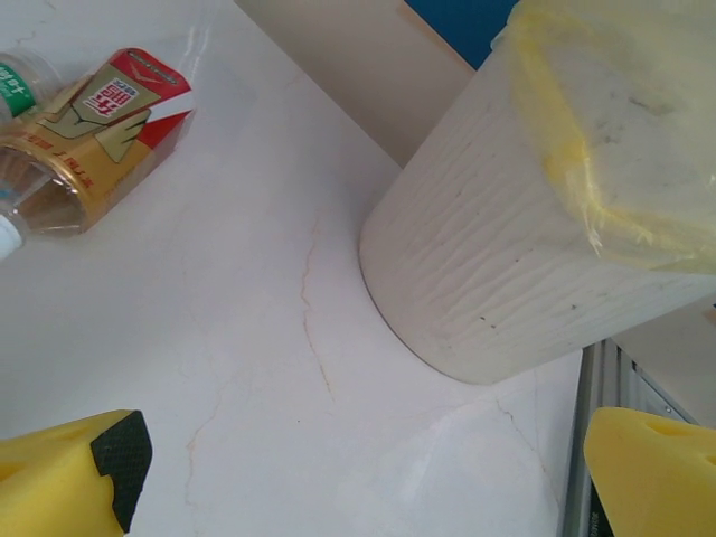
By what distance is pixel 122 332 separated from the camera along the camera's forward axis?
261mm

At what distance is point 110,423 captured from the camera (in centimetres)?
8.3

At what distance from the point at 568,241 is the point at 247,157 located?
0.288 meters

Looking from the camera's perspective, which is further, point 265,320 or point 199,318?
point 265,320

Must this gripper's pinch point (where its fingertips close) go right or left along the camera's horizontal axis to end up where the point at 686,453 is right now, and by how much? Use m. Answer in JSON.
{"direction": "right", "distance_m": 0.050}

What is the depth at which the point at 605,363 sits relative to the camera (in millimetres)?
565

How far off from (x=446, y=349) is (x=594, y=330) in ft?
0.364

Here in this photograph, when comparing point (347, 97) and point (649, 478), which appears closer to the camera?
point (649, 478)

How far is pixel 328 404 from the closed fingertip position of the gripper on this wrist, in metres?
0.227

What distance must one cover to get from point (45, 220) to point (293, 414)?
0.187 m

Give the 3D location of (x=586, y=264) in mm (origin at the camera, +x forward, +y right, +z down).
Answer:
(266, 139, -2)

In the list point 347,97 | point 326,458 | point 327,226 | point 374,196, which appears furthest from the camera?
point 347,97

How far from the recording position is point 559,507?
0.377 meters

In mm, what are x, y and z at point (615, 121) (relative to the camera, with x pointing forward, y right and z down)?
(225, 133, -76)

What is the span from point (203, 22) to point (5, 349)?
0.424m

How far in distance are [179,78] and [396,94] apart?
34.4 centimetres

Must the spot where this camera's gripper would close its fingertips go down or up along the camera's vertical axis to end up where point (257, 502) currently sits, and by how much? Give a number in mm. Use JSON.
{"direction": "down", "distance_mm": 99}

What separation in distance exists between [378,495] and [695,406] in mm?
548

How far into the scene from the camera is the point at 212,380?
275 millimetres

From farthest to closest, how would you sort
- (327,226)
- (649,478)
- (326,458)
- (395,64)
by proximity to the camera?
(395,64)
(327,226)
(326,458)
(649,478)

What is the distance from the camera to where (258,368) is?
297 mm

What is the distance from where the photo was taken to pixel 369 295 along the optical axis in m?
0.397

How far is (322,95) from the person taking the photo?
1.829 feet

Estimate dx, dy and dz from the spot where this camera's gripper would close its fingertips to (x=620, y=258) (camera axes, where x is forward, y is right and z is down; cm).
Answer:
(14.3, 14.0, -4.0)

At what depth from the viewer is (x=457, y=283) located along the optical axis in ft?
1.074

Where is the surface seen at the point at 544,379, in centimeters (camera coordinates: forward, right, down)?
(47.0, 19.9, 12.0)

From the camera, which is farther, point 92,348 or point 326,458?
point 326,458
